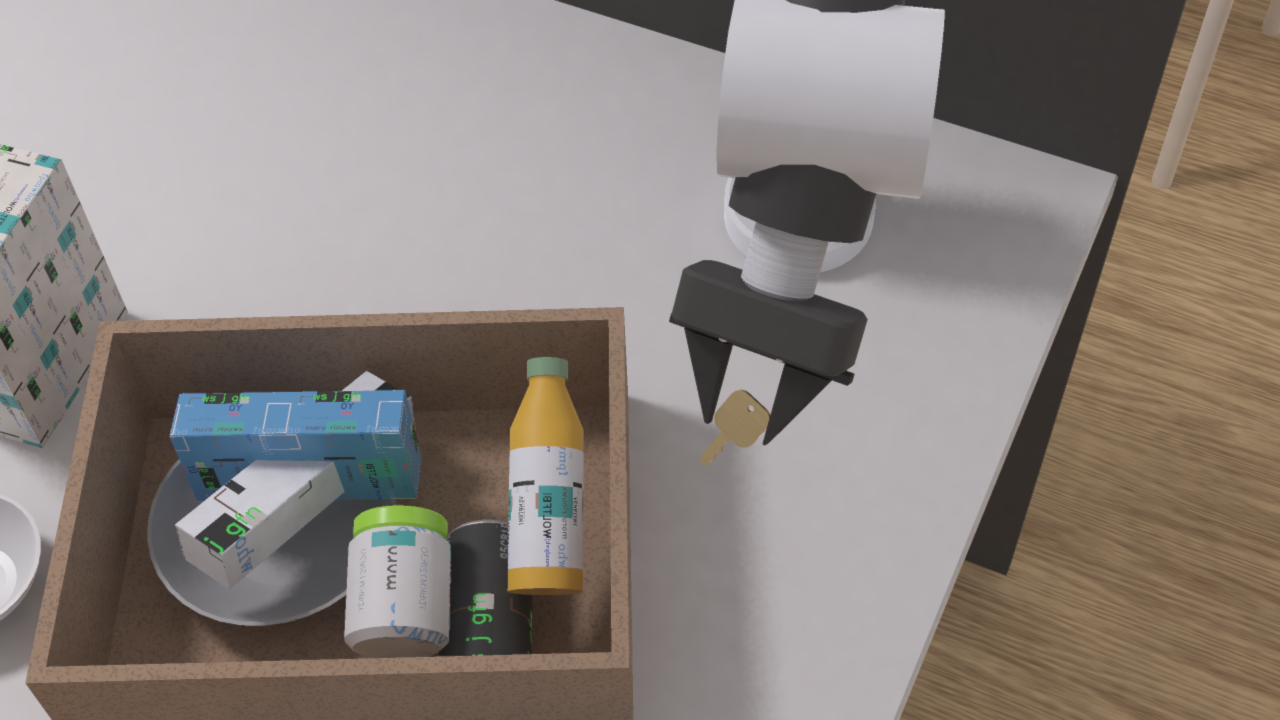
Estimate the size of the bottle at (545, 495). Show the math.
Actual size ≈ 17.2 cm
Endpoints: (545, 594), (546, 357)
Size in the image = √((546 − 545)² + (594 − 357)²) = 237 px
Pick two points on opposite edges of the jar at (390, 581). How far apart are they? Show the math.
Actual size ≈ 7.0 cm
Endpoints: (347, 581), (449, 583)
Size in the image = √((449 − 347)² + (583 − 581)²) = 102 px
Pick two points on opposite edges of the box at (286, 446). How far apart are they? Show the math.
Actual size ≈ 17.5 cm
Endpoints: (175, 448), (418, 444)
Size in the image = √((418 − 175)² + (448 − 444)²) = 243 px
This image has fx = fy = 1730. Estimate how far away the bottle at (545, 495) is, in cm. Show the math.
Depth = focal length × actual size ÷ size in the image = 1730 × 17.2 ÷ 237 = 125.6 cm
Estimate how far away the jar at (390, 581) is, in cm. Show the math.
Depth = focal length × actual size ÷ size in the image = 1730 × 7.0 ÷ 102 = 118.7 cm
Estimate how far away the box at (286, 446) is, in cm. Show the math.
Depth = focal length × actual size ÷ size in the image = 1730 × 17.5 ÷ 243 = 124.6 cm
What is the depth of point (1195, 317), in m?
2.356
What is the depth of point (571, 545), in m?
1.214
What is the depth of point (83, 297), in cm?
139.7
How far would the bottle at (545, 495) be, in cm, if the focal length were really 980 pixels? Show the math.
Depth = focal length × actual size ÷ size in the image = 980 × 17.2 ÷ 237 = 71.1 cm
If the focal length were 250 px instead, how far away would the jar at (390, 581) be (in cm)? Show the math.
Depth = focal length × actual size ÷ size in the image = 250 × 7.0 ÷ 102 = 17.2 cm
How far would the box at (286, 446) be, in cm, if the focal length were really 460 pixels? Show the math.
Depth = focal length × actual size ÷ size in the image = 460 × 17.5 ÷ 243 = 33.1 cm
